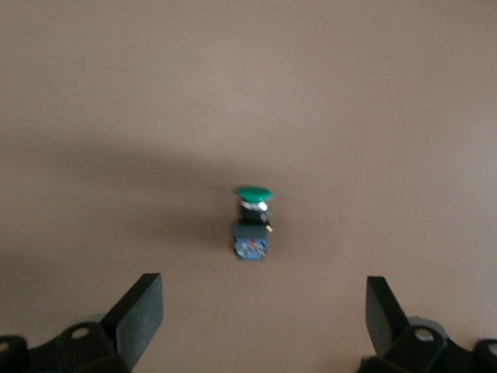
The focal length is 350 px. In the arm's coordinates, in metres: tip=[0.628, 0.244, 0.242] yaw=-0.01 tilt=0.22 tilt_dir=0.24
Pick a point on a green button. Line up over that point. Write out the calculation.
Green button: pixel (253, 195)
Going straight down, the gripper lands at: (233, 197)
Offset right in the picture ≈ 0.020 m
Offset up in the picture ≈ 0.006 m
Picture right, in the arm's axes = (cos(yaw), sin(yaw)) = (cos(-0.01), sin(-0.01)) = (1.000, -0.010)
Picture up, in the arm's axes = (-sin(yaw), cos(yaw)) = (0.010, 1.000)
Move = offset right · picture right + offset up · picture up = 0.020 · (1.000, -0.010) + 0.006 · (0.010, 1.000) = (0.020, 0.006) m
Goal = tip + move = (0.628, 0.244) + (0.020, 0.006) = (0.648, 0.250) m
Distance to move = √(0.020² + 0.006²) = 0.021 m
Lined up before the move (within 0.02 m)? 0.021 ≥ 0.02, so no
